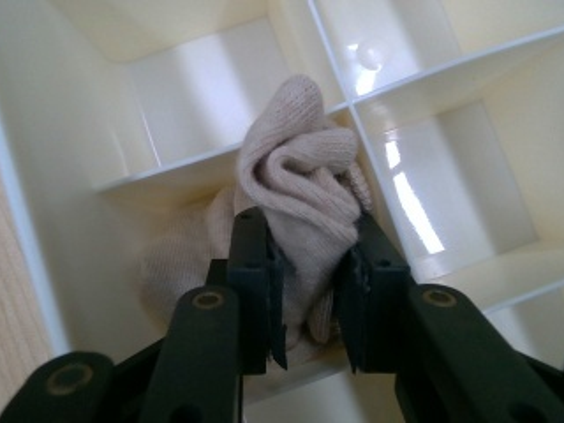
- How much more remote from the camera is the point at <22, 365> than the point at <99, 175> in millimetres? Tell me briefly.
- About 36 millimetres further away.
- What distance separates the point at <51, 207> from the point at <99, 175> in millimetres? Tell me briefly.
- Somewhere around 28 millimetres.
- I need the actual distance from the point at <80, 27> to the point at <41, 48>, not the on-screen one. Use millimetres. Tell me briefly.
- 34 millimetres
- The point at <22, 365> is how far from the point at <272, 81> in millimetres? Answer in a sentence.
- I get 136 millimetres.
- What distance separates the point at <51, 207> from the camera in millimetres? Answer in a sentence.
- The depth is 69 millimetres.
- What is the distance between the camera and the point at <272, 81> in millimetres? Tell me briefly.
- Around 141 millimetres.
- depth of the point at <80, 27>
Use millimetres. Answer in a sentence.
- The depth is 114 millimetres.
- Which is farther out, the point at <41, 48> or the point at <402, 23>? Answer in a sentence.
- My answer is the point at <402, 23>.
